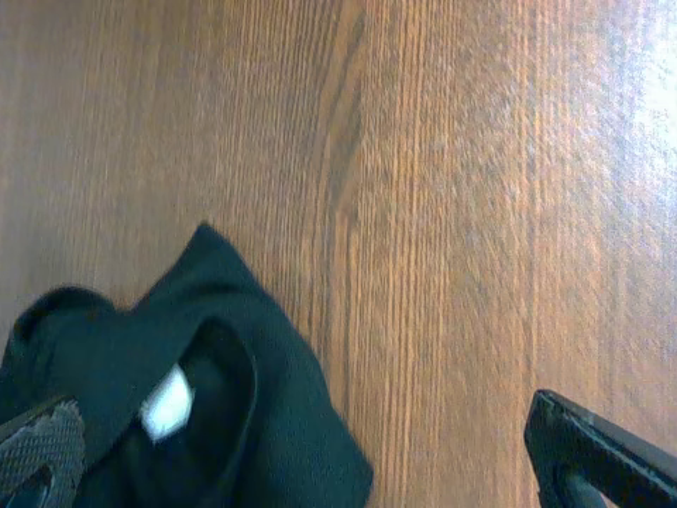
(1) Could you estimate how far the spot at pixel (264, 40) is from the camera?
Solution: approximately 24.8 centimetres
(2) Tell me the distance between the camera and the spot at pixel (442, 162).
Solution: approximately 20.2 centimetres
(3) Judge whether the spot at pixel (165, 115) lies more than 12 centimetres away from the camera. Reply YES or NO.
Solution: YES
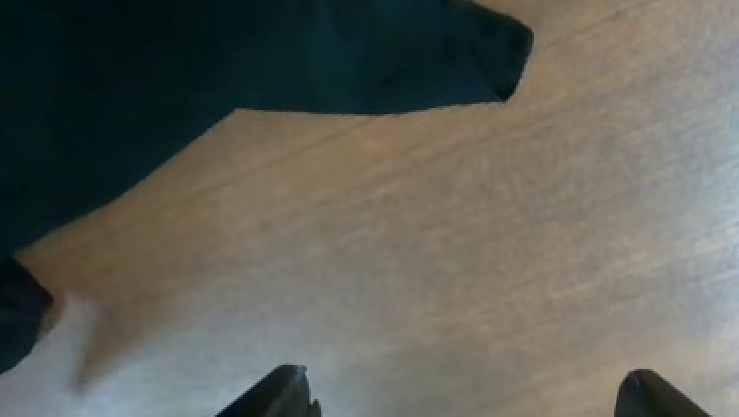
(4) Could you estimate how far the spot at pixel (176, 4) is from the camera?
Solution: approximately 29.2 centimetres
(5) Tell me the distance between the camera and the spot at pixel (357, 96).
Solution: approximately 28.5 centimetres
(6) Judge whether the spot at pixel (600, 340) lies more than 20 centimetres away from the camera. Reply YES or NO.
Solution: YES
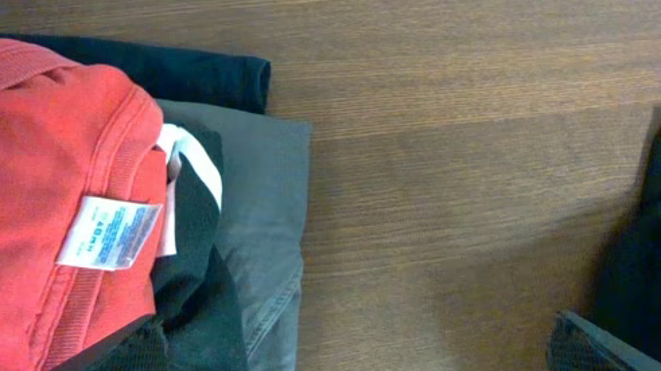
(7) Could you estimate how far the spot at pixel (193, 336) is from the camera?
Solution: approximately 22.4 centimetres
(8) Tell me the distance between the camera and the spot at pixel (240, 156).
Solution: approximately 27.4 centimetres
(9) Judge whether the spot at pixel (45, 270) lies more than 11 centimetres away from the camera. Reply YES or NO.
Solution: YES
